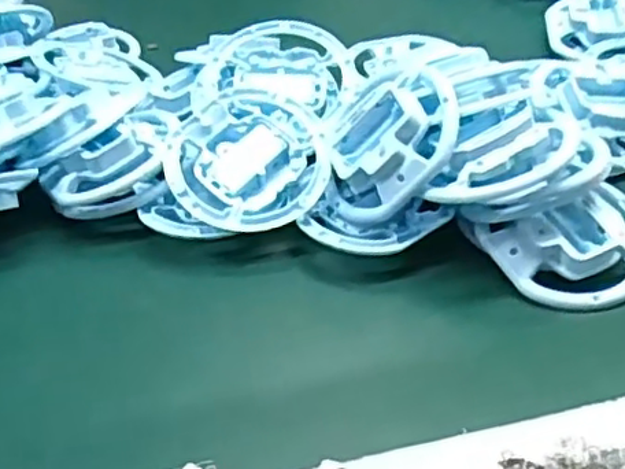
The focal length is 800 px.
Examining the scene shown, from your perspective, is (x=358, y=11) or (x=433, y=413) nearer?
(x=433, y=413)

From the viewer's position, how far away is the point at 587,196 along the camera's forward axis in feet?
1.639

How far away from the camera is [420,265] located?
502 mm

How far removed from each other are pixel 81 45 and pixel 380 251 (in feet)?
1.197

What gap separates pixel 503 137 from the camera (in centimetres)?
47.4

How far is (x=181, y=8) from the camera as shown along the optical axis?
87.9cm

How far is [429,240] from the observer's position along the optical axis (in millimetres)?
513

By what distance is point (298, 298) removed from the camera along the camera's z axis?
1.625 feet

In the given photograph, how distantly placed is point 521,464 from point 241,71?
0.345 metres

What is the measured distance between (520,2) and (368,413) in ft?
1.714

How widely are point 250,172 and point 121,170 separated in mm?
85

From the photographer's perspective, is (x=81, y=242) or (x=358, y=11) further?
(x=358, y=11)

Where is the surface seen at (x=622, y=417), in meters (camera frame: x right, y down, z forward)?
(0.151, 0.089, 0.397)

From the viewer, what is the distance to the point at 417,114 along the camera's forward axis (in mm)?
486

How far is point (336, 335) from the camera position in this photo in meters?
0.486

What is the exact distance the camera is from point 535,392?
464 millimetres

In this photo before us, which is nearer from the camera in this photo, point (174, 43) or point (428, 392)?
point (428, 392)

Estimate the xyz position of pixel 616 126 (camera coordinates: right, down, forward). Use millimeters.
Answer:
(216, -77, 582)

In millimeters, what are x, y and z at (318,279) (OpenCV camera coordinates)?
(4, 28, 500)

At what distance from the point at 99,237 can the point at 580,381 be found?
0.305 m

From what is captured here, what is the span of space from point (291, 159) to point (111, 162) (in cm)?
11.8
